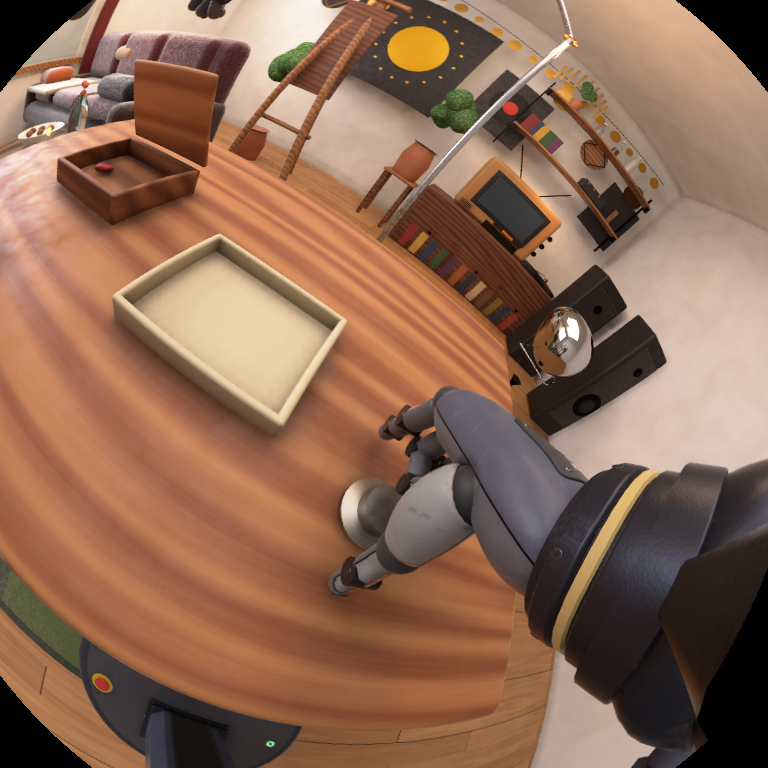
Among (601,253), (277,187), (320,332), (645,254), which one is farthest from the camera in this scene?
(601,253)

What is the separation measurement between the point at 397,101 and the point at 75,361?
381.3cm

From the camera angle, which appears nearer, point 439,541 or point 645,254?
point 439,541

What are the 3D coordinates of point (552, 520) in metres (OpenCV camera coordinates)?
(0.044, 0.035, 0.061)

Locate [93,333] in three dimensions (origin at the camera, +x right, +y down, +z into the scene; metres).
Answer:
(-0.206, -0.036, 0.130)

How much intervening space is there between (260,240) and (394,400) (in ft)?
0.776

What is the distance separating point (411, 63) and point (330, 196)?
1.835 m

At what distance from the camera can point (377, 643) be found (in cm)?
14.0

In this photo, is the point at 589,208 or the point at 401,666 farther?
the point at 589,208

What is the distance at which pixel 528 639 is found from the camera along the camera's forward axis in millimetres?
1057

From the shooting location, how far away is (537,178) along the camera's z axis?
7.966 feet

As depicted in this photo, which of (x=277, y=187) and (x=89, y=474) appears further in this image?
(x=277, y=187)

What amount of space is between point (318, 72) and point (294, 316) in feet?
8.500

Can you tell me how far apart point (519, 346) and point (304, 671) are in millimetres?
3055

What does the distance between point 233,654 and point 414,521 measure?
13.5 cm

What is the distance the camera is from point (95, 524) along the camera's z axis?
0.087 meters

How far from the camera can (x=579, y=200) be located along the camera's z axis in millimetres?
2416

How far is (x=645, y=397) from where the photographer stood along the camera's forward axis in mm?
1665

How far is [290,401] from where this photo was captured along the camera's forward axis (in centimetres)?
18.4

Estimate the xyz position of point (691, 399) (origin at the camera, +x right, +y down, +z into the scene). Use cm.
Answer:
(222.8, 11.2, 125.2)

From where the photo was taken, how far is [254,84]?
2077mm

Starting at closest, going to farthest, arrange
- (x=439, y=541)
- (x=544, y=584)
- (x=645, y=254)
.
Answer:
(x=544, y=584) → (x=439, y=541) → (x=645, y=254)

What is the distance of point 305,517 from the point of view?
6.64 inches
